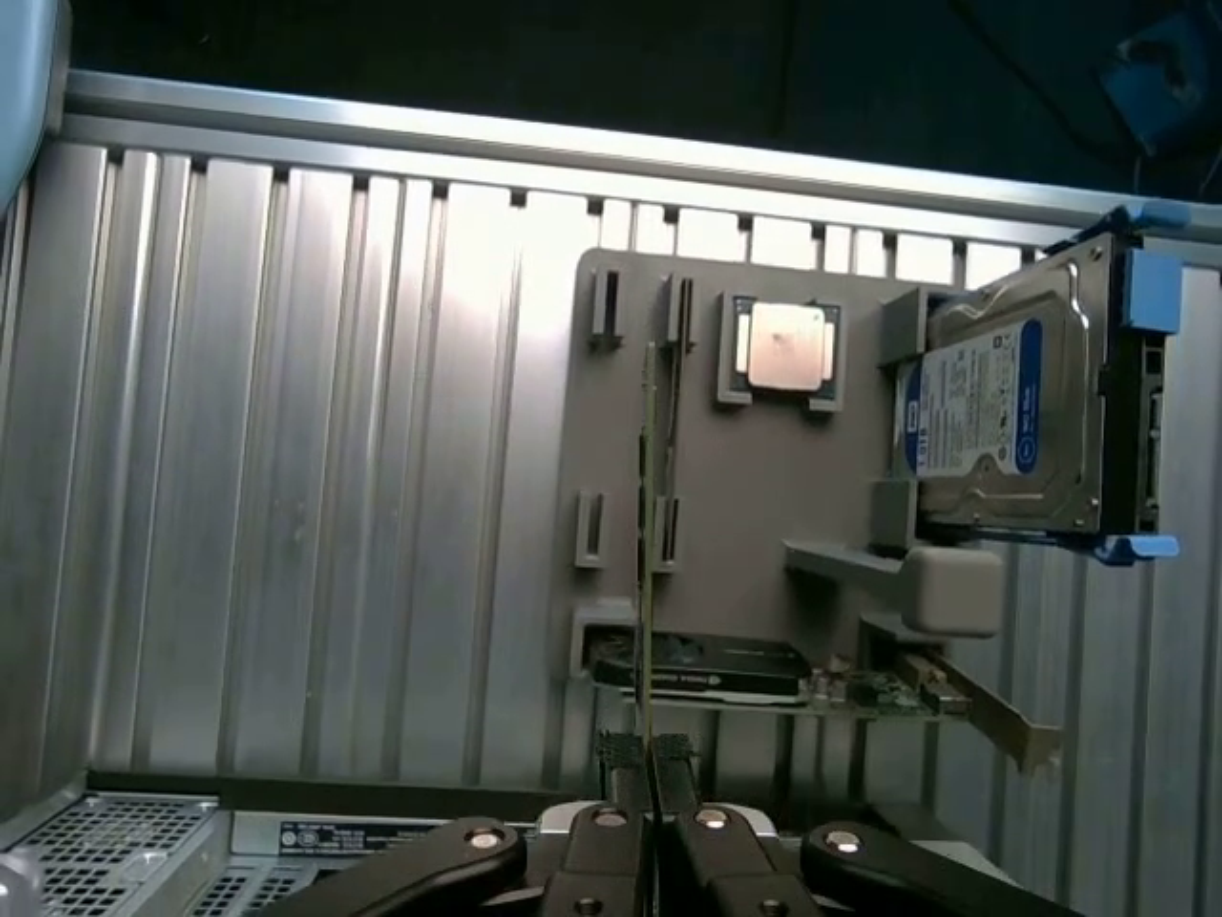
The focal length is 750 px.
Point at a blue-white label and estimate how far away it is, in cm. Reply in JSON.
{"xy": [969, 400], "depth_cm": 31.8}
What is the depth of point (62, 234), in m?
0.363
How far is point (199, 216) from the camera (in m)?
0.372
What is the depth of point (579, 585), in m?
0.372
